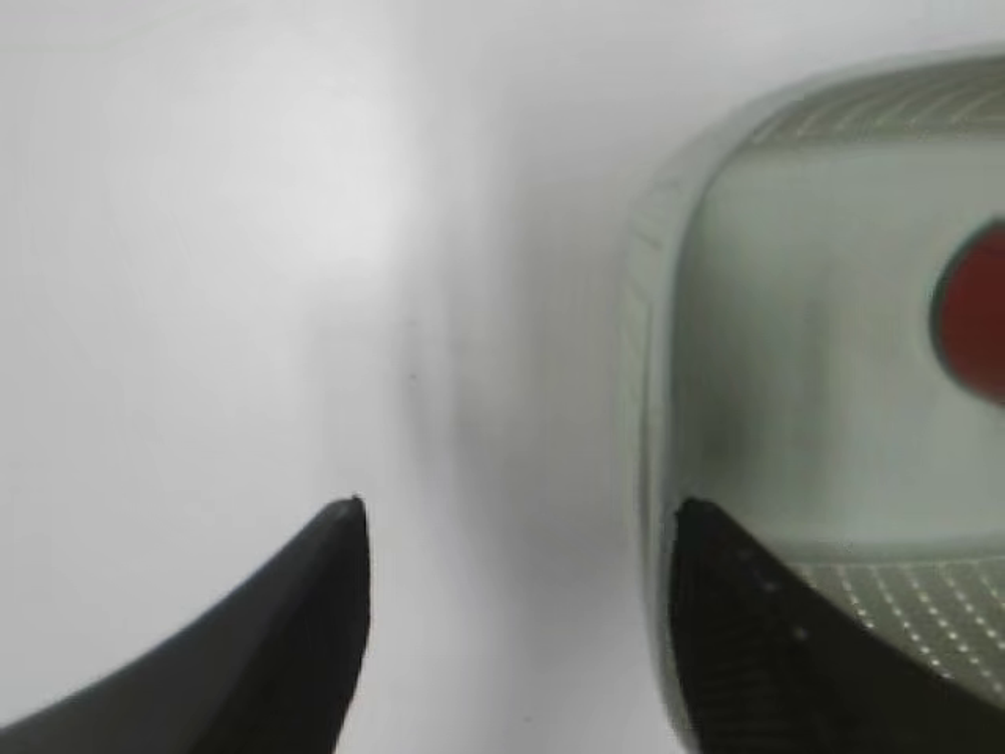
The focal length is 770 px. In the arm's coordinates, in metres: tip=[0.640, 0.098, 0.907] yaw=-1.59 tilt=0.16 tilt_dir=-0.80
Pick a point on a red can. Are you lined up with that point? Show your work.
Red can: at (977, 316)
Going straight down, the gripper lands at: (469, 363)
Error right in the image ≈ 0.143 m
Error up in the image ≈ 0.020 m
Image right, in the arm's axes = (cos(yaw), sin(yaw)) = (cos(-1.59), sin(-1.59)) = (-0.019, -1.000)
Image up, in the arm's axes = (-sin(yaw), cos(yaw)) = (1.000, -0.019)
Move = error right · image right + error up · image up = 0.143 · (-0.019, -1.000) + 0.020 · (1.000, -0.019) = (0.017, -0.143) m
Target = tip + move = (0.640, 0.098) + (0.017, -0.143) = (0.657, -0.045) m
Length of the move = √(0.017² + (-0.143)²) = 0.144 m
Lined up (within 0.02 m)? 0.144 ≥ 0.02, so no
